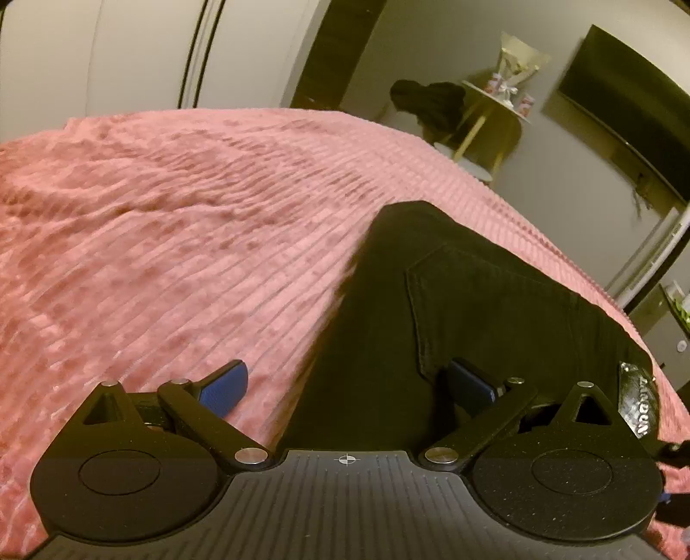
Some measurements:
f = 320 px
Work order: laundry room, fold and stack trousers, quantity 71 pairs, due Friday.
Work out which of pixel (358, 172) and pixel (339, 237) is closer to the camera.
Pixel (339, 237) is closer.

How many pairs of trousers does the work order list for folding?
71 pairs

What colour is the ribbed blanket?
Pink

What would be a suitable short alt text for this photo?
A robot gripper reaches towards a folded dark garment lying on a bed.

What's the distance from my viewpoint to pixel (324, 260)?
10.6 inches, roughly.

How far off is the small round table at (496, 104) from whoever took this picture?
About 55.0 inches from the camera.

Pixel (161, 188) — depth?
Its depth is about 9.6 inches.

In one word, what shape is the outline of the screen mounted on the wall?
Rectangular

